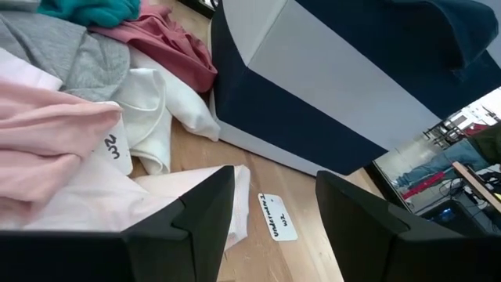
Tell me how long the paper tag at (x=275, y=218) is, end to end. I need it in cm. Format: JSON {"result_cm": 5.0}
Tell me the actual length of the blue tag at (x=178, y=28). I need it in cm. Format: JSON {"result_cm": null}
